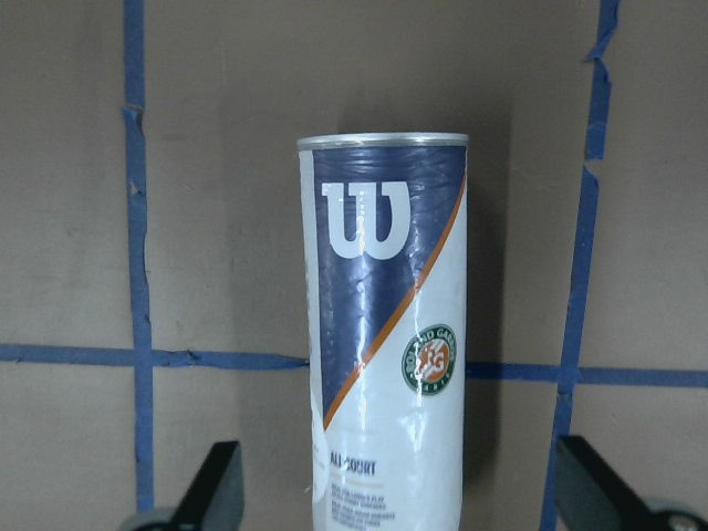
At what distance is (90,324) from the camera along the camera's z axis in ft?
0.918

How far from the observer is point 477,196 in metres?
0.271

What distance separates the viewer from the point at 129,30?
25.5cm

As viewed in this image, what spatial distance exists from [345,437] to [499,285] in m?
0.120

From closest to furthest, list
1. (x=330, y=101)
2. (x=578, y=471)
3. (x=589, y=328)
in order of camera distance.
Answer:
(x=578, y=471), (x=330, y=101), (x=589, y=328)

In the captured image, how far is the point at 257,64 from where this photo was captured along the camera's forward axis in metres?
0.258

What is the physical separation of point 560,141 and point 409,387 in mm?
153

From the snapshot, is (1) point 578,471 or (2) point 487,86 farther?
(2) point 487,86

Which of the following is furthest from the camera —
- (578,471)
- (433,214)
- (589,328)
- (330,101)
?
(589,328)

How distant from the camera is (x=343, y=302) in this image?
21.0cm

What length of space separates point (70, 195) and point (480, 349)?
23.6 centimetres

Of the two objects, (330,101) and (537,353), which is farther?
(537,353)

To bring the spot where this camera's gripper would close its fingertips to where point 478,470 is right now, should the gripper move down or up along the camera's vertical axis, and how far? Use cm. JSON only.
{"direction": "down", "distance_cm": 6.2}

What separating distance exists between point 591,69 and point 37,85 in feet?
0.927

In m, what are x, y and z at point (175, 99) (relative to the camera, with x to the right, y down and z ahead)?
(-0.094, -0.083, 0.260)

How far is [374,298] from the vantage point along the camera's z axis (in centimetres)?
20.6

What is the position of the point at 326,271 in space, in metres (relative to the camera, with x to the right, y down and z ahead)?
(-0.014, 0.004, 0.213)

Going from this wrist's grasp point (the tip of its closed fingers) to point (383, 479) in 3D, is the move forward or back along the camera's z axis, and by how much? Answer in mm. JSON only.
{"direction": "forward", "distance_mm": 58}

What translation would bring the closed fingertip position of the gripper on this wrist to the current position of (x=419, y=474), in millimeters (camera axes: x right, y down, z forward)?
(15, 31, 59)

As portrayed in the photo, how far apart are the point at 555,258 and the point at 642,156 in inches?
2.71

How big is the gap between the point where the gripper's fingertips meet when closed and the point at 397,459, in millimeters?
62

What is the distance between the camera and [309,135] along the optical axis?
264mm

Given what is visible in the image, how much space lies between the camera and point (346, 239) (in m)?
0.205

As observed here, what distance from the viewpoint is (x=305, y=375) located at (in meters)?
0.287

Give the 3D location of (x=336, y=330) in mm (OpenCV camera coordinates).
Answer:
(-10, 28, 213)

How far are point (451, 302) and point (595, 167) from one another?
12.0cm

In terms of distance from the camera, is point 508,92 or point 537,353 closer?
point 508,92
